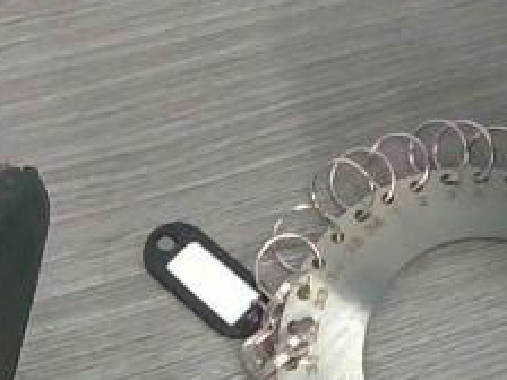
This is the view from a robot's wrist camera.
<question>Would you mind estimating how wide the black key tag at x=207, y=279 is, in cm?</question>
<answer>2.0cm</answer>
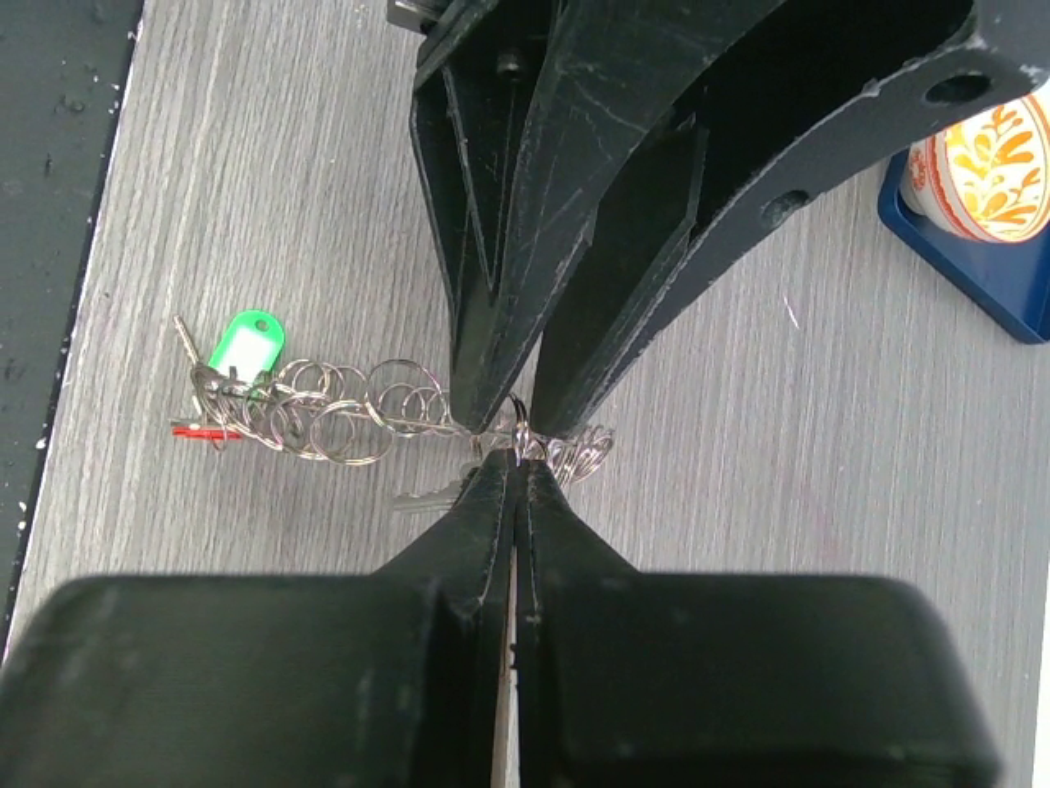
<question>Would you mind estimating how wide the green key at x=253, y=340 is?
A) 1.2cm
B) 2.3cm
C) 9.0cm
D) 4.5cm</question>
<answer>B</answer>
